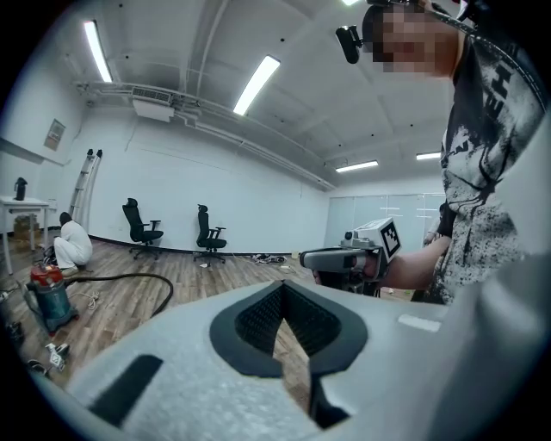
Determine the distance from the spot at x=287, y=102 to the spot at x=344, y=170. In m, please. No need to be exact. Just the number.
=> 2.3
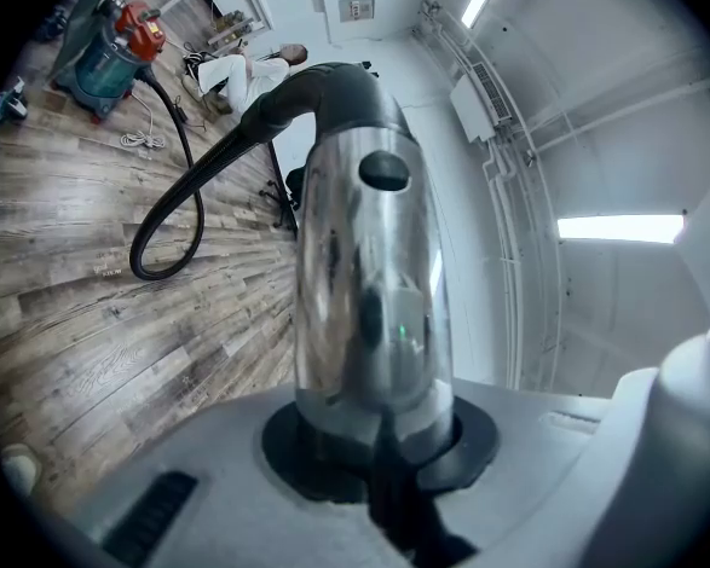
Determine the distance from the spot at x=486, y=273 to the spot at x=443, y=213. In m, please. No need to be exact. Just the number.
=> 1.2
